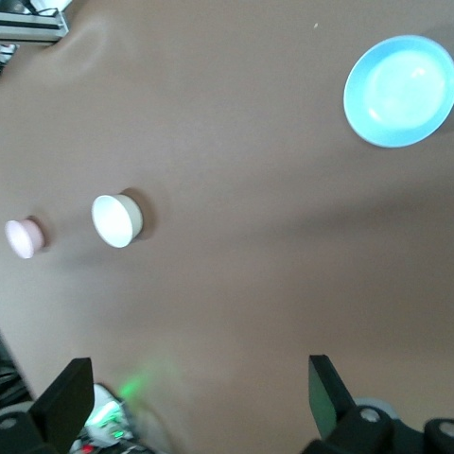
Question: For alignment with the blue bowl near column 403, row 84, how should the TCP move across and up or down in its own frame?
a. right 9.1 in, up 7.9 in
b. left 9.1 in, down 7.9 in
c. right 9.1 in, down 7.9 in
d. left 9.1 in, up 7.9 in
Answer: a.

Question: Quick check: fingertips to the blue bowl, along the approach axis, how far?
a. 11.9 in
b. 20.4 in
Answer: a.

